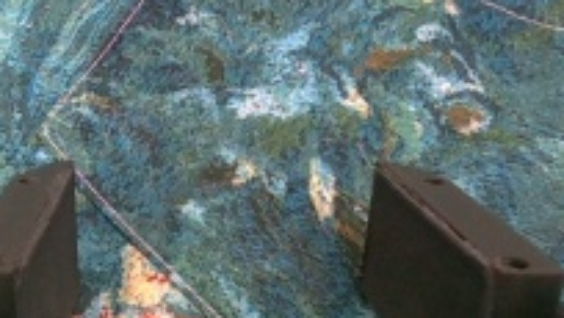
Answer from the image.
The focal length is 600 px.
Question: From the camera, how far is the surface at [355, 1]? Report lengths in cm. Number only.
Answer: 14.8

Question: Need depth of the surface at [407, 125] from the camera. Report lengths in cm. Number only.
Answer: 13.3

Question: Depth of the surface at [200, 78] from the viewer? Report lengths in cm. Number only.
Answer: 13.1

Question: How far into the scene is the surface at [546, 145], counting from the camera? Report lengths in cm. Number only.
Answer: 13.5

